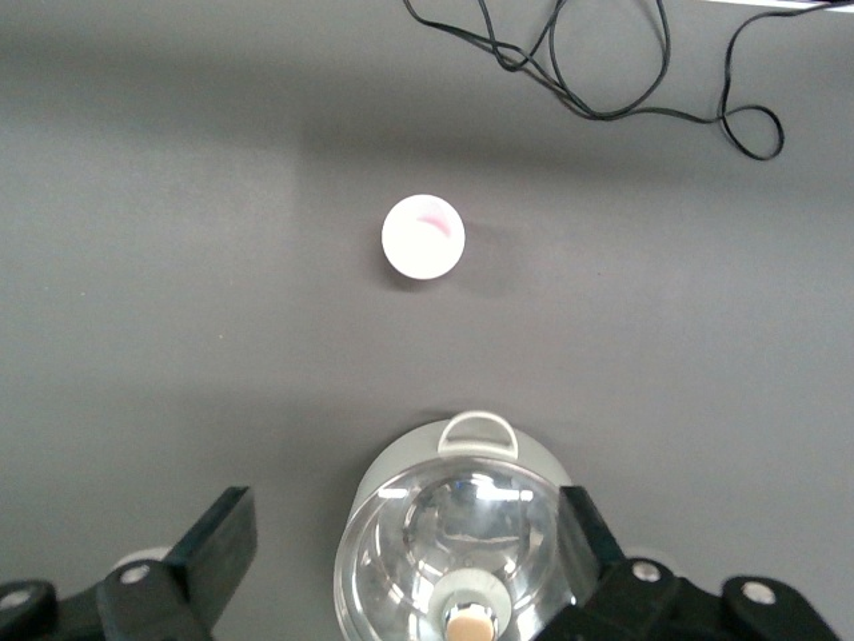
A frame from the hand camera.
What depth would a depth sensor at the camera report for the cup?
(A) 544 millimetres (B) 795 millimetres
(A) 544 millimetres
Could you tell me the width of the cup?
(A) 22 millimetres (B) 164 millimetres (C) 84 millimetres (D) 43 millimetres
(C) 84 millimetres
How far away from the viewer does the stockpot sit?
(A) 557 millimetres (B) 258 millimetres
(A) 557 millimetres
